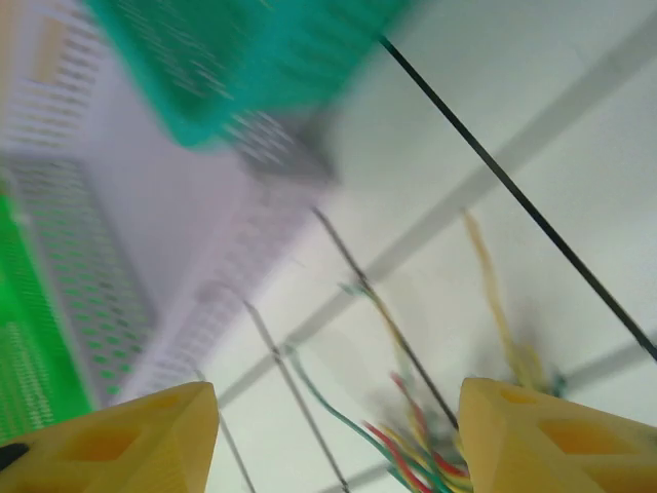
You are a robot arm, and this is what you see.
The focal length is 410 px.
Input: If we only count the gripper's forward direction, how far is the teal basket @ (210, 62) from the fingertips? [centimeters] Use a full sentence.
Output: Ignoring sideways offset, the teal basket @ (210, 62) is ahead of the fingertips along the gripper's pointing direction by 18.4 centimeters.
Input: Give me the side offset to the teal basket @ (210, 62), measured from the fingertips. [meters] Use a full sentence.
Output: Lining my fingers up with the teal basket @ (210, 62) takes a sideways move of 0.069 meters to the left.
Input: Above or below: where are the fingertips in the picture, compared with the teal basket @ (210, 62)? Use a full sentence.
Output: The fingertips appear below the teal basket @ (210, 62) in the picture.
